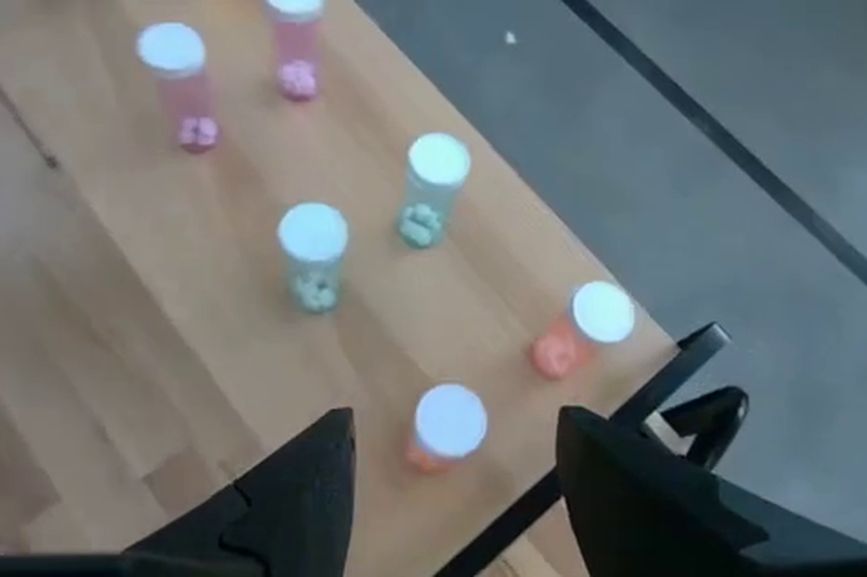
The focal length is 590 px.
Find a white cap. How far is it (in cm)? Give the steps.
Pixel: (448, 413)
Edge pixels: (450, 384), (450, 457)
Size in pixels = 457 − 384 = 73 px
Physical size ≈ 2.6 cm
Distance from the camera = focal length × physical size / size in pixels = 590 × 2.6 / 73 = 21.0 cm
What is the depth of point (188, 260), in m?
0.29
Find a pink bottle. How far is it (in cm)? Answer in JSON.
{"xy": [172, 53], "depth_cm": 25.7}
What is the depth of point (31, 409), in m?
0.40
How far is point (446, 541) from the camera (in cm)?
25.9
